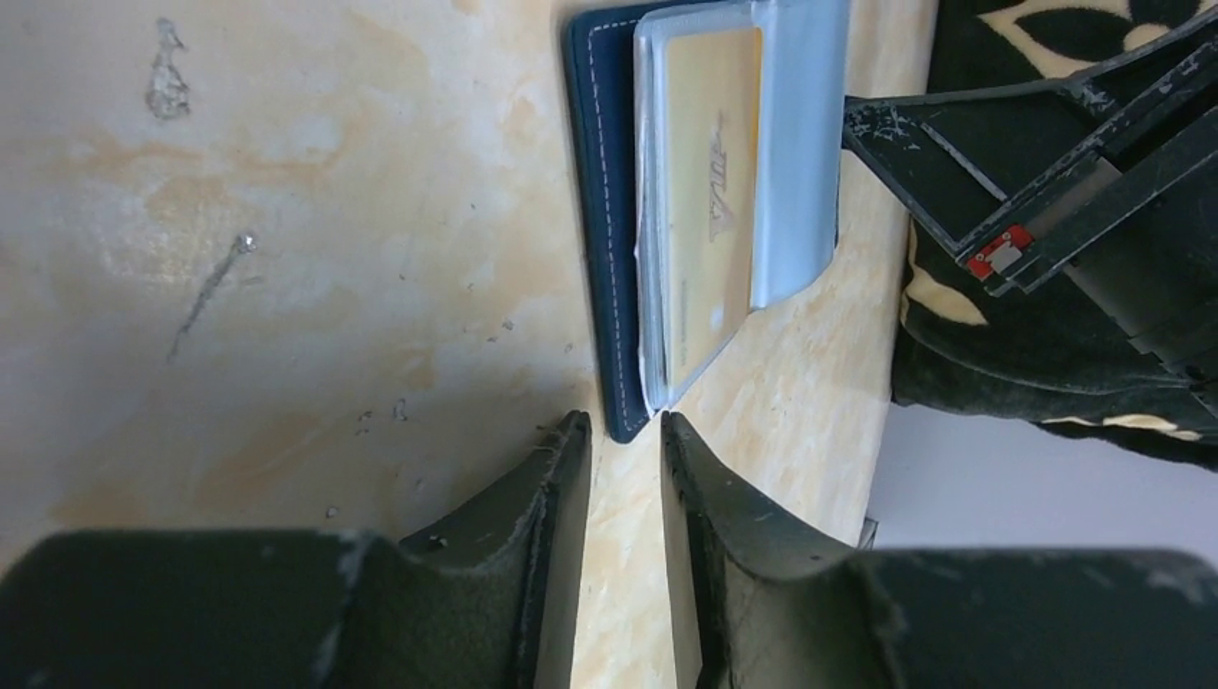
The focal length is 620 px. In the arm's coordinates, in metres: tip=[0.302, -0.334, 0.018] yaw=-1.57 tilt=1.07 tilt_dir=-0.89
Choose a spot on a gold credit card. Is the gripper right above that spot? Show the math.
Gold credit card: pixel (713, 94)
Spot straight below the gripper: (583, 414)
Error right in the image ≈ 0.033 m
Error up in the image ≈ 0.077 m
Image right, in the arm's axes = (cos(yaw), sin(yaw)) = (cos(-1.57), sin(-1.57)) = (0.001, -1.000)
Image up, in the arm's axes = (-sin(yaw), cos(yaw)) = (1.000, 0.001)
Move = error right × image right + error up × image up = 0.033 × (0.001, -1.000) + 0.077 × (1.000, 0.001) = (0.077, -0.033) m
New position = tip + move = (0.302, -0.334) + (0.077, -0.033) = (0.379, -0.367) m
Length of the move = √(0.077² + (-0.033)²) = 0.084 m
Lined up (within 0.02 m)? 0.084 ≥ 0.02, so no
